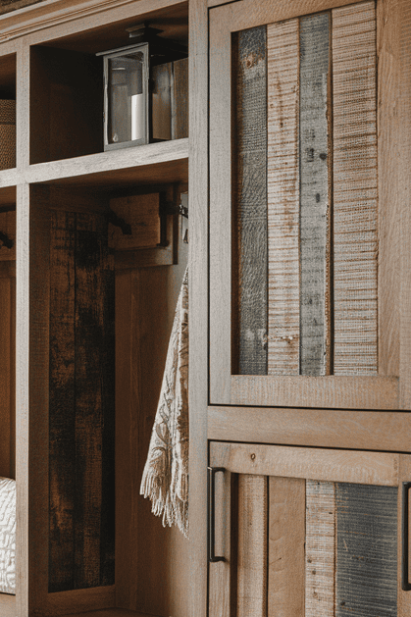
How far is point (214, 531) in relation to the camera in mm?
3039

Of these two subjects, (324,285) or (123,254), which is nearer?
(324,285)

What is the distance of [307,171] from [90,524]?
1.61 metres

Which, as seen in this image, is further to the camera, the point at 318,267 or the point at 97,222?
the point at 97,222

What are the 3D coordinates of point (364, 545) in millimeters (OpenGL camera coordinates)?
(376, -562, -2719)

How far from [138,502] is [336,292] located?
143cm

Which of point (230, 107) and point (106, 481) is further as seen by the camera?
point (106, 481)

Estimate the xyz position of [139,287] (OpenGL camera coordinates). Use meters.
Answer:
(-0.23, 0.07, -4.01)

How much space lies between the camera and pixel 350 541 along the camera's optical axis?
275 centimetres

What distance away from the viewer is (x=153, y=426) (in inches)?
146

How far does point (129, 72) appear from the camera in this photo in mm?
3597

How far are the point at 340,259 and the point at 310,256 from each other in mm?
93

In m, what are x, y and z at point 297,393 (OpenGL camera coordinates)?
(0.23, -0.21, -2.88)

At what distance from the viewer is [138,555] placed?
3.93 m

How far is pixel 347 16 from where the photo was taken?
9.27 feet

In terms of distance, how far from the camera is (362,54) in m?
2.79

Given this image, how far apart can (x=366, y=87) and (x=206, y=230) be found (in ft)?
1.97

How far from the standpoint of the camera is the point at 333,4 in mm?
2854

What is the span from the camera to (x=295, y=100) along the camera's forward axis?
2.93 m

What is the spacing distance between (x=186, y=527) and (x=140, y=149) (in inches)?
44.9

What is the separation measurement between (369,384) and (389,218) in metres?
0.39
